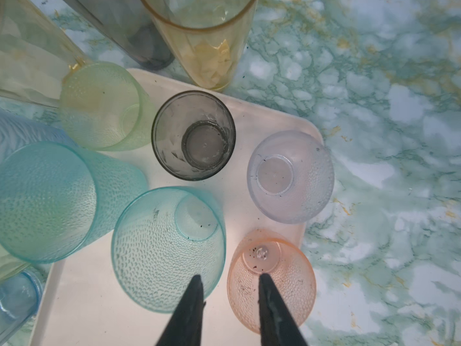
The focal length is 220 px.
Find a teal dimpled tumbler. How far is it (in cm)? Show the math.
Pixel: (62, 190)
Edges: (32, 144), (91, 242)
Size in the image = √((91 − 32)² + (242 − 144)²) = 114 px
Actual size ≈ 7.7 cm
Distance from the camera = focal length × actual size ÷ size in the image = 220 × 7.7 ÷ 114 = 14.9 cm
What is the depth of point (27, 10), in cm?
15.4
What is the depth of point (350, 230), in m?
0.26
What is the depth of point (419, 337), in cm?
25.2
